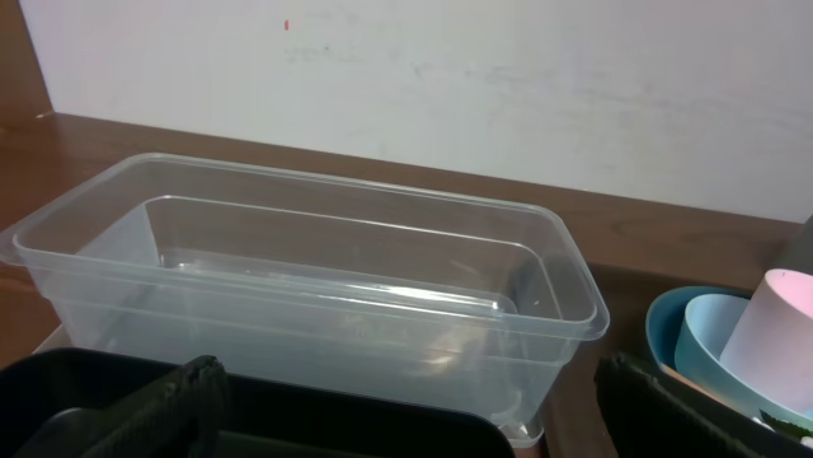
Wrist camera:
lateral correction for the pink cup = right
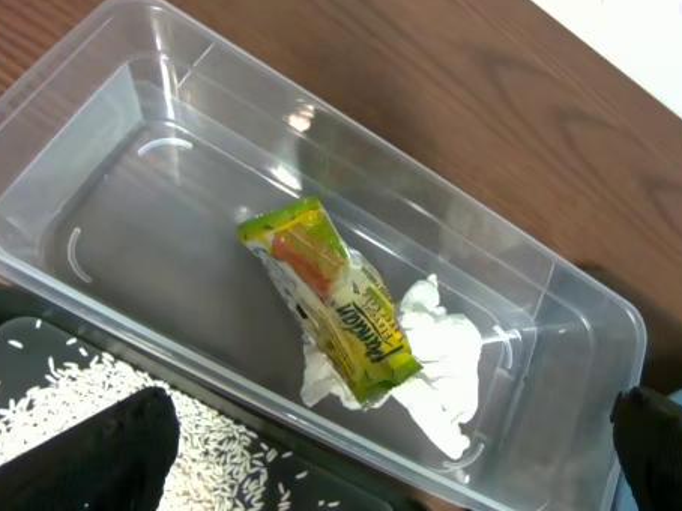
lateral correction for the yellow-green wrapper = left
